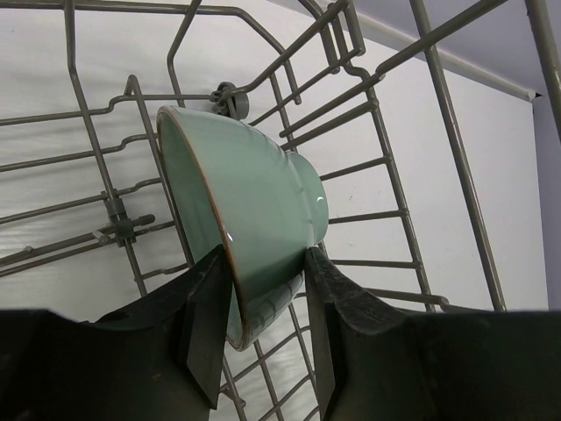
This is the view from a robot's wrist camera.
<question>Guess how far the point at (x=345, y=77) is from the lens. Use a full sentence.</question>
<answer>The camera's distance to the point at (x=345, y=77) comes out to 14.8 inches.</answer>
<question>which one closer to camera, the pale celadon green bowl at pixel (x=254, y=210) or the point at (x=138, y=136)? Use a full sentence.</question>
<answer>When the pale celadon green bowl at pixel (x=254, y=210) and the point at (x=138, y=136) are compared by distance to the camera, the closer is the pale celadon green bowl at pixel (x=254, y=210).</answer>
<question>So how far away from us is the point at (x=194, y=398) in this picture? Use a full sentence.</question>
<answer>The camera depth at the point at (x=194, y=398) is 3.4 inches.</answer>
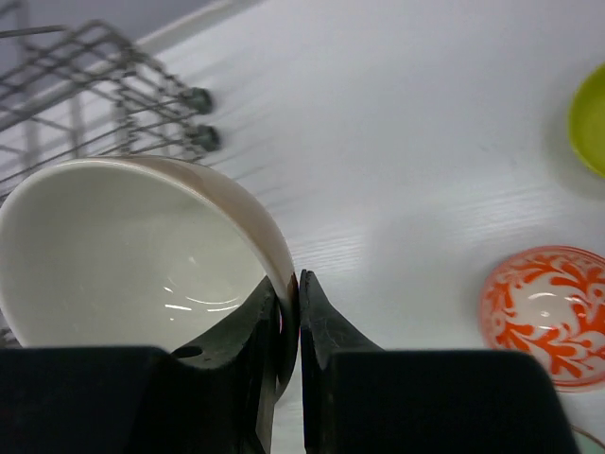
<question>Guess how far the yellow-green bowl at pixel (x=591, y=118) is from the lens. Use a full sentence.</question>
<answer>The camera's distance to the yellow-green bowl at pixel (x=591, y=118) comes out to 12.4 inches.</answer>
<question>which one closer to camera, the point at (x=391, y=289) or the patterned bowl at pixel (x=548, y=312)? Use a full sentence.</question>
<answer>When the point at (x=391, y=289) and the patterned bowl at pixel (x=548, y=312) are compared by distance to the camera, the closer is the patterned bowl at pixel (x=548, y=312).</answer>
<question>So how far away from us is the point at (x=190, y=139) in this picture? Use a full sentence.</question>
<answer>The camera depth at the point at (x=190, y=139) is 17.9 inches.</answer>
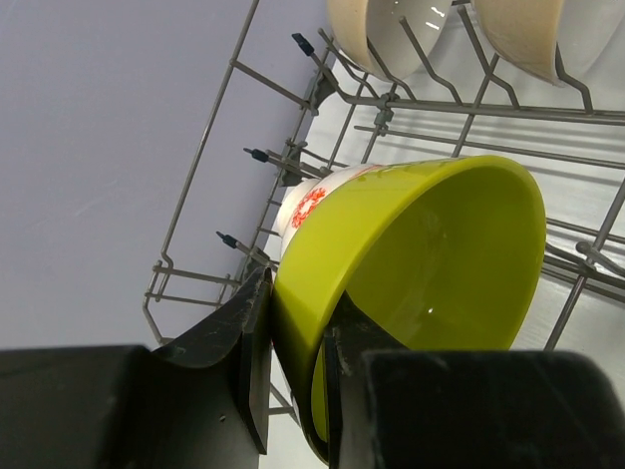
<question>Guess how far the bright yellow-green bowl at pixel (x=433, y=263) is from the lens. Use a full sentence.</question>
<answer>The camera's distance to the bright yellow-green bowl at pixel (x=433, y=263) comes out to 6.9 inches.</answer>
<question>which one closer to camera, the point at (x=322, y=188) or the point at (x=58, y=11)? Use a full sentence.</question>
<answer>When the point at (x=322, y=188) and the point at (x=58, y=11) are compared by distance to the camera, the closer is the point at (x=322, y=188).</answer>
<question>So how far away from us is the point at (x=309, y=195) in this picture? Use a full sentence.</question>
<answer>The camera depth at the point at (x=309, y=195) is 8.9 inches.</answer>
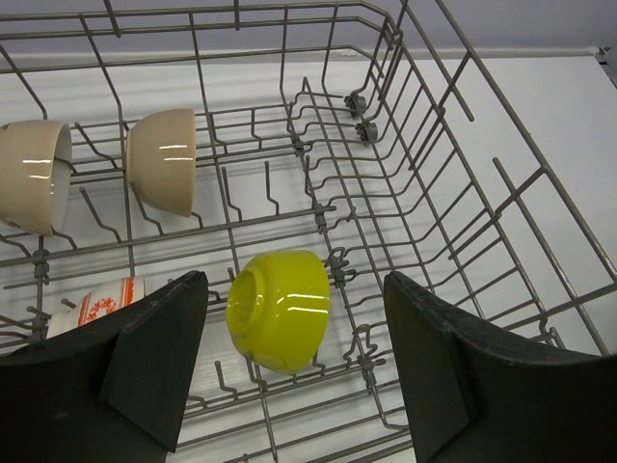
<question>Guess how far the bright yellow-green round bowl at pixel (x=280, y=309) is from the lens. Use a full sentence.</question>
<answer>The camera's distance to the bright yellow-green round bowl at pixel (x=280, y=309) comes out to 11.4 inches.</answer>
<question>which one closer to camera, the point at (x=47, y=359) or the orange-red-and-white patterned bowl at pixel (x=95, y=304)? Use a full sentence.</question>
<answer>When the point at (x=47, y=359) and the orange-red-and-white patterned bowl at pixel (x=95, y=304) are compared by distance to the camera, the closer is the point at (x=47, y=359).</answer>
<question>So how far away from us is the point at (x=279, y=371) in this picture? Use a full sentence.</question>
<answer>The camera depth at the point at (x=279, y=371) is 12.4 inches.</answer>
